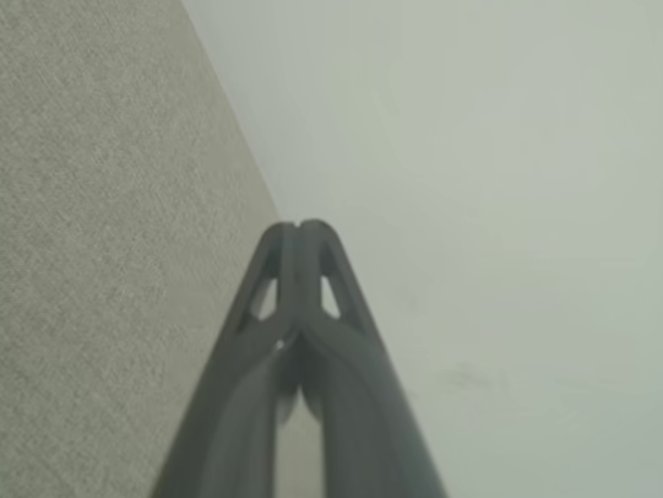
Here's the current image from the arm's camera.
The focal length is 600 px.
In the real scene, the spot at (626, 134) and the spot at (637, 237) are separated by 151 millimetres, point to point.
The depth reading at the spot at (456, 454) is 1054 millimetres.
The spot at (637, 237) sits 737 millimetres from the camera.
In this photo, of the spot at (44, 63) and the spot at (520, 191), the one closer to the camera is the spot at (44, 63).
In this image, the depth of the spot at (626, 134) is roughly 648 millimetres.
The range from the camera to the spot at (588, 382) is 917 millimetres.
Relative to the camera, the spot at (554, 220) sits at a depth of 727 millimetres.
